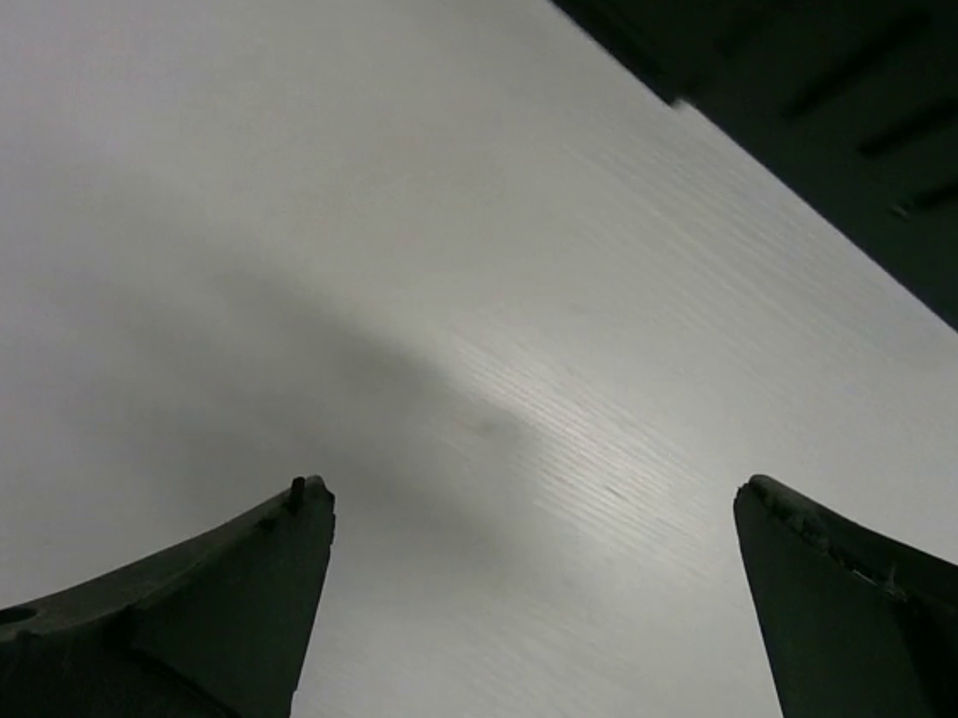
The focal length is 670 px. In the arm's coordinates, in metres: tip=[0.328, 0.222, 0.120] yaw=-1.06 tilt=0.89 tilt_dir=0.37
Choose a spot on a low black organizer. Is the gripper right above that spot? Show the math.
Low black organizer: at (909, 99)
Going straight down, the gripper lands at: (482, 455)
Error right in the image ≈ 0.135 m
Error up in the image ≈ 0.119 m
Image right, in the arm's axes = (cos(yaw), sin(yaw)) = (cos(-1.06), sin(-1.06)) = (0.489, -0.872)
Image up, in the arm's axes = (-sin(yaw), cos(yaw)) = (0.872, 0.489)
Move = error right × image right + error up × image up = 0.135 × (0.489, -0.872) + 0.119 × (0.872, 0.489) = (0.170, -0.060) m
New position = tip + move = (0.328, 0.222) + (0.170, -0.060) = (0.498, 0.162) m
Distance to move = √(0.170² + (-0.060)²) = 0.180 m
Lined up (within 0.02 m)? 0.180 ≥ 0.02, so no
